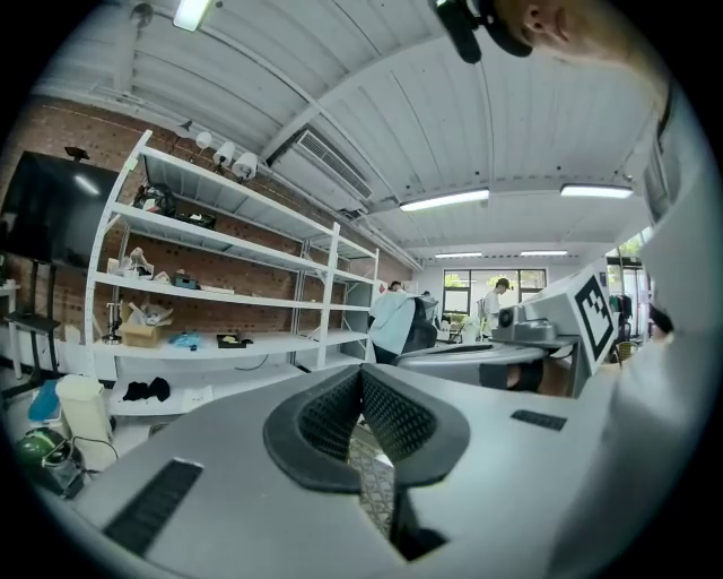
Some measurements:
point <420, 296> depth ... 1.0 metres.
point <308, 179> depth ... 1.9 metres.
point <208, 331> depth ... 1.4 metres.
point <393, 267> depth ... 4.7 metres.
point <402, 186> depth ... 2.3 metres.
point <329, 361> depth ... 2.3 metres.
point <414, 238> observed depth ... 4.2 metres.
